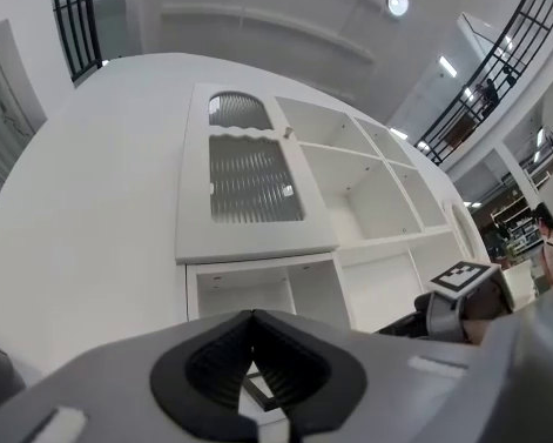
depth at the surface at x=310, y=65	366.5 cm.
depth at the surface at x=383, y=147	90.5 cm.
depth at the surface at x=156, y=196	53.4 cm.
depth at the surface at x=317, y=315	38.3 cm.
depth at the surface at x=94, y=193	45.9 cm.
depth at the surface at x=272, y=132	45.9 cm.
